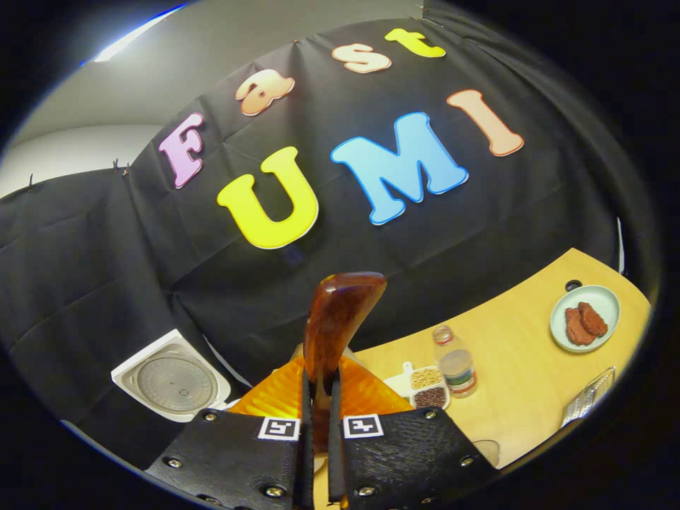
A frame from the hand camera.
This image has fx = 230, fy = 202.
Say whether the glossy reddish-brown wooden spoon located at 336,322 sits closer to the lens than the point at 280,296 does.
yes
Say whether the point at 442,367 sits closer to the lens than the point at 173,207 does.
yes
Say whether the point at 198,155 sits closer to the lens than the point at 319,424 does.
no
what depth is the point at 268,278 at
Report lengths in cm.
~74 centimetres
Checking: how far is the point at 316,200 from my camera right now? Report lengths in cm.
~66 centimetres
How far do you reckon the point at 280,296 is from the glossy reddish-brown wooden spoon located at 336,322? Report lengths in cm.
~71 centimetres
